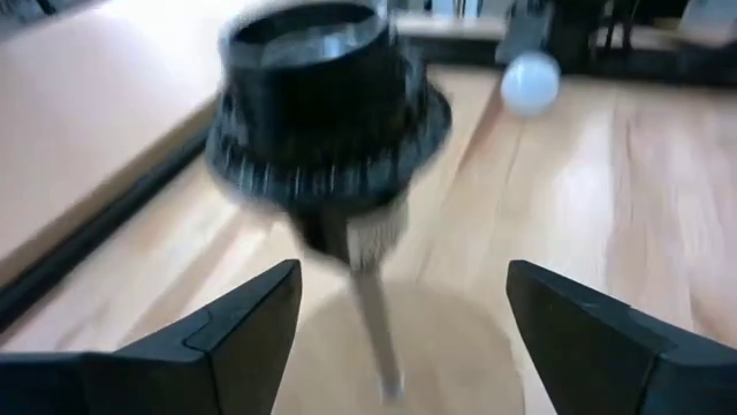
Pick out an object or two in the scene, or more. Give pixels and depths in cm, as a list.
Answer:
- black socket (328,98): 8.3 cm
- lightbulb (530,80): 42.1 cm

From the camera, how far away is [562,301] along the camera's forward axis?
0.08 m

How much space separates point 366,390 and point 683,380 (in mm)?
211

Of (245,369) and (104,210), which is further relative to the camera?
(104,210)

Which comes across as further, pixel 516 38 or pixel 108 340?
pixel 516 38

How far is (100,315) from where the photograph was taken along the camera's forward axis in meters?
0.30

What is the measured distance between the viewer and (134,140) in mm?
501

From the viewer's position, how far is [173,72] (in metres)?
0.67

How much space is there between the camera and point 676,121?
0.42m

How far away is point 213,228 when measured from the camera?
0.36 metres

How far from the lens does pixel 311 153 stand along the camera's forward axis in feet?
0.28

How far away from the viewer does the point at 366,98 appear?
86 millimetres

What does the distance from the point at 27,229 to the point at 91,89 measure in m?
0.38

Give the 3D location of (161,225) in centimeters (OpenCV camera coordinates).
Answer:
(-21.2, 1.5, 37.5)

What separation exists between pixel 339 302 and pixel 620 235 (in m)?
0.24

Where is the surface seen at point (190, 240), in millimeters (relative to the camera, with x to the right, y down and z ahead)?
(-173, 28, 355)

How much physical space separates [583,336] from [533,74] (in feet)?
1.36
